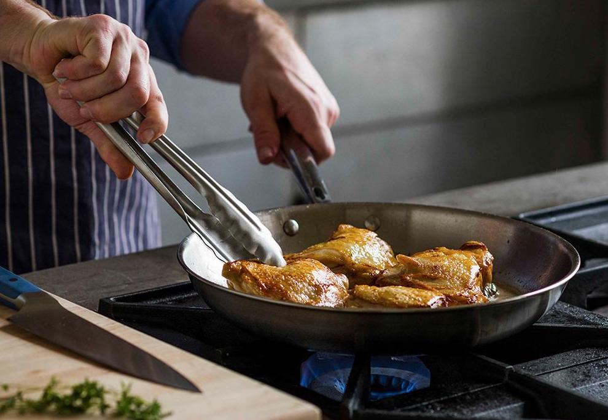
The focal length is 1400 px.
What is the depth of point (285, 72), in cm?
147.2
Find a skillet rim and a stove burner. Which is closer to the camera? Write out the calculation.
Skillet rim: pixel (447, 309), depth ≈ 96.3 cm
Stove burner: pixel (381, 379), depth ≈ 106.5 cm
Depths: 96.3 < 106.5
Closer to the camera: skillet rim
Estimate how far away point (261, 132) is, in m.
1.438
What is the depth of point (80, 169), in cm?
157.0
